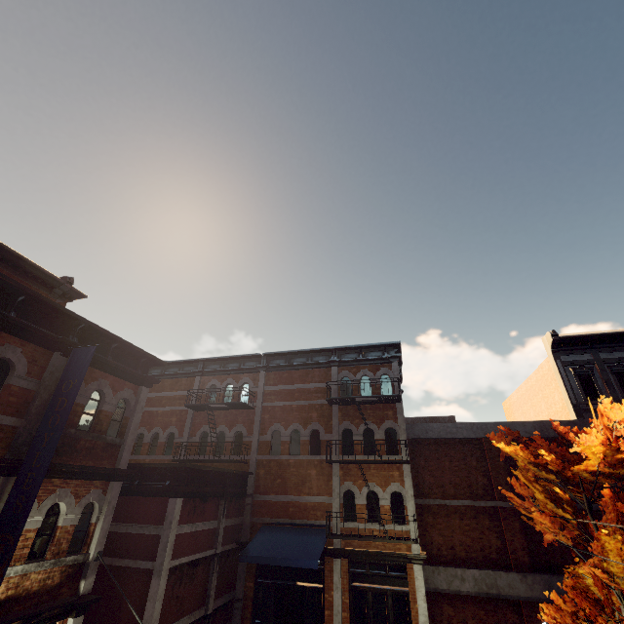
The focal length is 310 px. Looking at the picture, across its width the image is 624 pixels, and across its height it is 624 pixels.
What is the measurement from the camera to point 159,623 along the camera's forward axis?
8.97 m

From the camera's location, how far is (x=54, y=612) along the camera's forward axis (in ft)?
23.5

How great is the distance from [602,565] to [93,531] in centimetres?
1205

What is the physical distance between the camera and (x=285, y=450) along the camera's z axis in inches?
583

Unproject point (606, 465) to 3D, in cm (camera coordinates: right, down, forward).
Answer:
(679, 353, 718)

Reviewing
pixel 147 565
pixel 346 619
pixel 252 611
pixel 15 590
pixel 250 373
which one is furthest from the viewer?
pixel 250 373

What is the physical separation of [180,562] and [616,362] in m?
21.3

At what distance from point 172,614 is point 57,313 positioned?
9541 mm

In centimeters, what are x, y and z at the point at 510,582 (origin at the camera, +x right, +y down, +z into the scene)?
(772, 1052, 1213)

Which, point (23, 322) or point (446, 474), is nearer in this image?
point (23, 322)

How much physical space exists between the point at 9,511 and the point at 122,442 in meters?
3.27

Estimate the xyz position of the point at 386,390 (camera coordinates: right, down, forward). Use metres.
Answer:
(3.61, 3.80, 15.09)

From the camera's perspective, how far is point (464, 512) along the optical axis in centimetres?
1386

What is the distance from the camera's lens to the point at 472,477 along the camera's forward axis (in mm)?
14398

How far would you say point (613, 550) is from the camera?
6242mm

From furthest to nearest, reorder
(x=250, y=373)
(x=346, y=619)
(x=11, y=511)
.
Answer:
(x=250, y=373) > (x=346, y=619) > (x=11, y=511)

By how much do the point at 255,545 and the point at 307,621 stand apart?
3289mm

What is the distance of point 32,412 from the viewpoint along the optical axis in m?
7.23

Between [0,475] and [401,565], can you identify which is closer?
[0,475]

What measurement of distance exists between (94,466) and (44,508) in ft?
4.09

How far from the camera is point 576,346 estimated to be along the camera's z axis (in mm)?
16625

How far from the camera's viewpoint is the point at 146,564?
9.37 metres

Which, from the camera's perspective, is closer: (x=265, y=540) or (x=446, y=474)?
(x=265, y=540)
